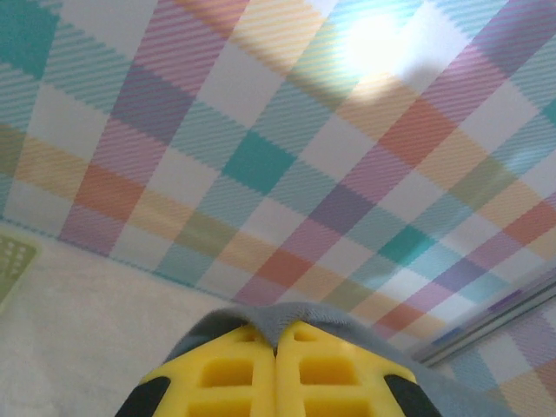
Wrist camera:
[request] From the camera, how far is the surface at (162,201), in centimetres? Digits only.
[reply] 56.7
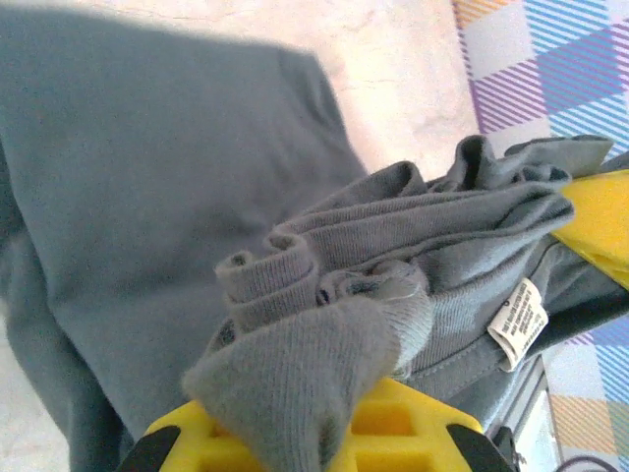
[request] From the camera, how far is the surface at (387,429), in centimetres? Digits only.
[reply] 7.0
